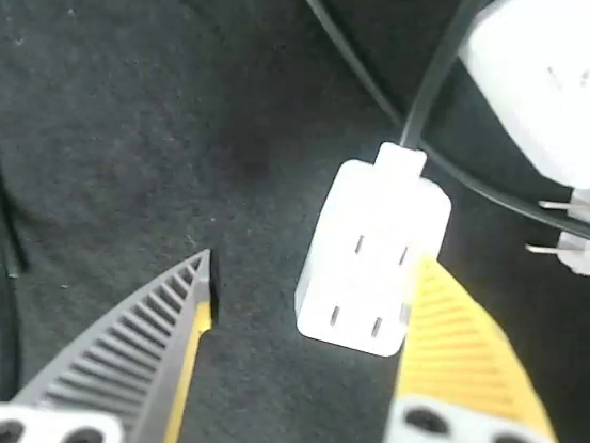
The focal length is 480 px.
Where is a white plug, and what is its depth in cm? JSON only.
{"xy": [383, 218], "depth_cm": 12.4}
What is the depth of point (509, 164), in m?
0.14
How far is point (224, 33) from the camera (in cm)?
13.2
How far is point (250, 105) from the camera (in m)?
0.14
